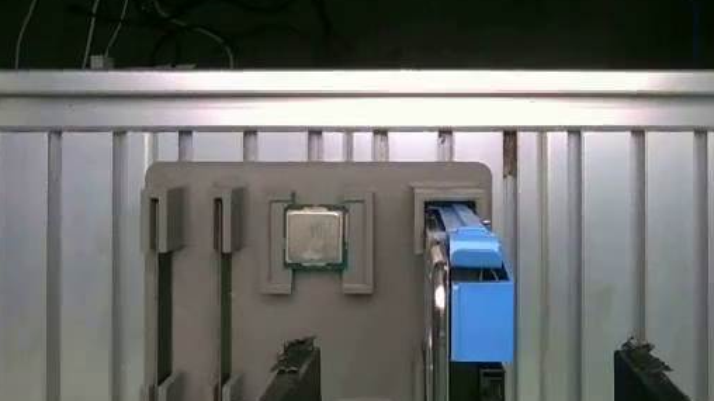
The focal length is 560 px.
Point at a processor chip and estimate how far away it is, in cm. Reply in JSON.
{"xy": [315, 230], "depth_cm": 32.0}
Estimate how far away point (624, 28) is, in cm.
118.4
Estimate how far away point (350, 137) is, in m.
0.341
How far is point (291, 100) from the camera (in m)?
0.342
